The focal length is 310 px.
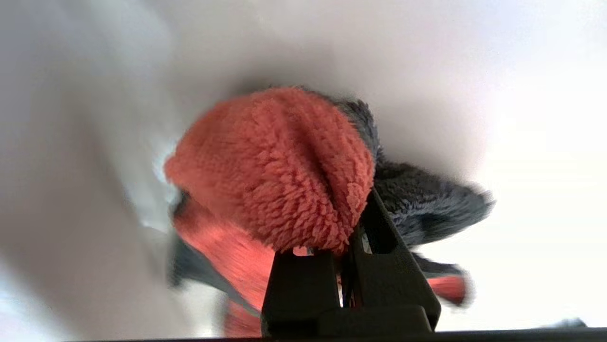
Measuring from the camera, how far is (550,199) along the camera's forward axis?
21.1cm

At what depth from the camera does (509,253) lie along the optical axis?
23.9cm

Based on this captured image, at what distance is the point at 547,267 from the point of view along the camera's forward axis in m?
0.251

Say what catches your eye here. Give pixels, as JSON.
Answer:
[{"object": "towel", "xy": [275, 166]}]

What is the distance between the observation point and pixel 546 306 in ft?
0.913

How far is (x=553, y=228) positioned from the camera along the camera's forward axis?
0.744ft

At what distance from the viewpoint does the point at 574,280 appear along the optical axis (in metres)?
0.262

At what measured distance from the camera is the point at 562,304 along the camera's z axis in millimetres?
279
